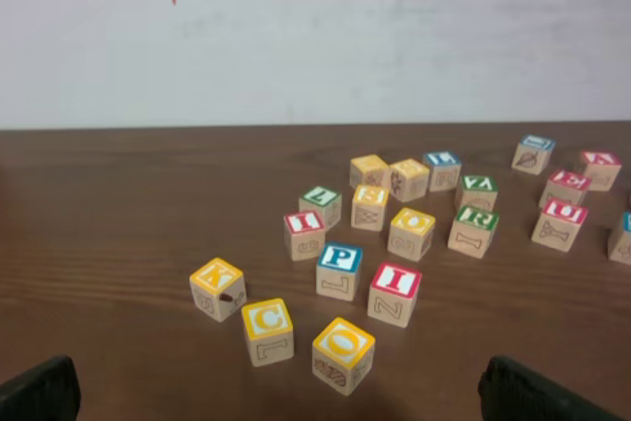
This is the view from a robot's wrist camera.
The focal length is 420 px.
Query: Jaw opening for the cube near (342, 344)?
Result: 0.041 meters
